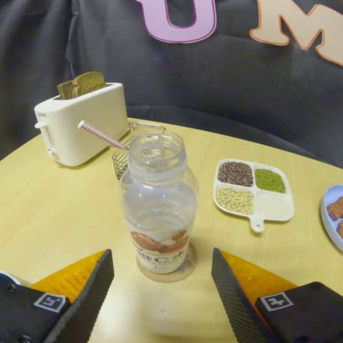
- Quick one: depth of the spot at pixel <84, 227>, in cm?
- About 29.5 cm
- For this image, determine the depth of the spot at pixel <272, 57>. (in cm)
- About 41.3 cm
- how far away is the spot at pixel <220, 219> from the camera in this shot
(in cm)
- About 29.9 cm
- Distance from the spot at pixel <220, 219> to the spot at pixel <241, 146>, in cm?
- About 26.4 cm
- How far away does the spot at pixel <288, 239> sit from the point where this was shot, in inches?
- About 10.1 in
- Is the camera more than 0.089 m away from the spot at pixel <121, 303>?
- Yep
